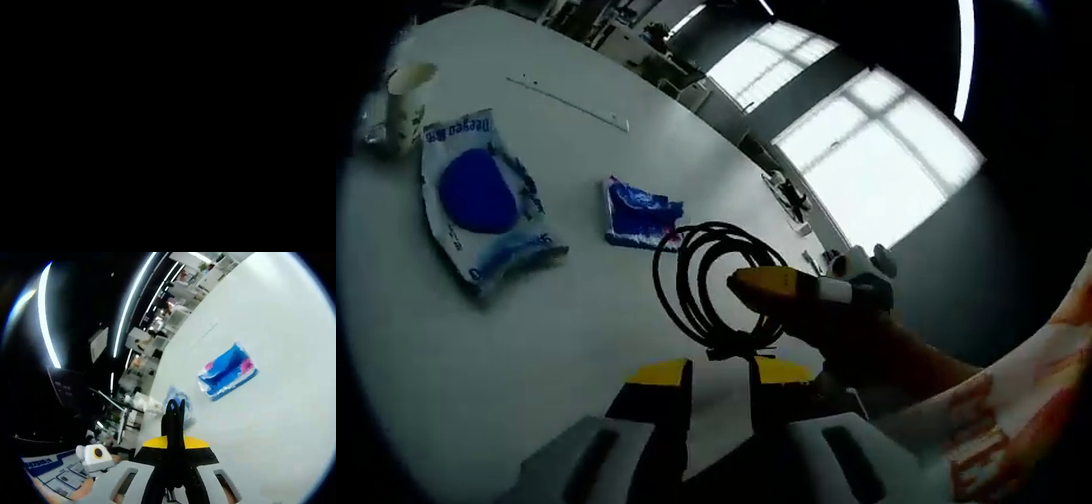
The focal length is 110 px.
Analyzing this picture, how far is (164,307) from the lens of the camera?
2.06 meters

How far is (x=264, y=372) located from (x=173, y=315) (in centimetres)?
248.0

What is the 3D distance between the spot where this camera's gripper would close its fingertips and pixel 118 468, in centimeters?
9.2

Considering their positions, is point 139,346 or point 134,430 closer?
point 134,430

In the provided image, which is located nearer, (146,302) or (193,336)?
(193,336)

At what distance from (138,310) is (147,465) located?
5553 mm

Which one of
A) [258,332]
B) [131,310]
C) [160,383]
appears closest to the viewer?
[258,332]

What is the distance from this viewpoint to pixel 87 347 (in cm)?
230.2

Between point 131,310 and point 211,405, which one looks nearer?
point 211,405

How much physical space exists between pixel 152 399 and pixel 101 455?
0.32m

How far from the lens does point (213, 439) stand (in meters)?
0.19

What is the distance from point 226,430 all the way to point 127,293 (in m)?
4.39

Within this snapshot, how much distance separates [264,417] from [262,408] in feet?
0.05

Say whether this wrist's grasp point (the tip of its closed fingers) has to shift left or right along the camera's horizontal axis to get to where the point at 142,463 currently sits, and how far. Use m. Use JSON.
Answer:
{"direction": "left", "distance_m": 0.032}

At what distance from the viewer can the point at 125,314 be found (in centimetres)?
337.2

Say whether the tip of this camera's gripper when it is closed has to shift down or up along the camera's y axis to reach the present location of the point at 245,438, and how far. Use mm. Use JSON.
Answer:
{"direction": "down", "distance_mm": 31}

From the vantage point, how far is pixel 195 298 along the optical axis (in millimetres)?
2032

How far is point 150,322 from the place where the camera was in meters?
3.21

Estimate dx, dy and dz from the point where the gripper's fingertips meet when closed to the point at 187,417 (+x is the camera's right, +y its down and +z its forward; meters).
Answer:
(0.026, 0.035, 0.157)

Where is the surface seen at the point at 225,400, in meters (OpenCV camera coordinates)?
(0.106, 0.035, 0.209)

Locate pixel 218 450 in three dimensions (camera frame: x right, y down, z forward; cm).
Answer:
(8.1, 12.3, 16.4)

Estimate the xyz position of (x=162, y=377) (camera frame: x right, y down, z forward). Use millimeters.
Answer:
(-82, -43, 771)

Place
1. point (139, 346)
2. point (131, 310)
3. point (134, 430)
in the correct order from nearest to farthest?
point (134, 430) < point (139, 346) < point (131, 310)

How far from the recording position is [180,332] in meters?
0.88

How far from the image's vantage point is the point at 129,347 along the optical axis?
456.4 centimetres

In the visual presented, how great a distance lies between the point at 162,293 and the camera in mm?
2379

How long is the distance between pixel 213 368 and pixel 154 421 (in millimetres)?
408
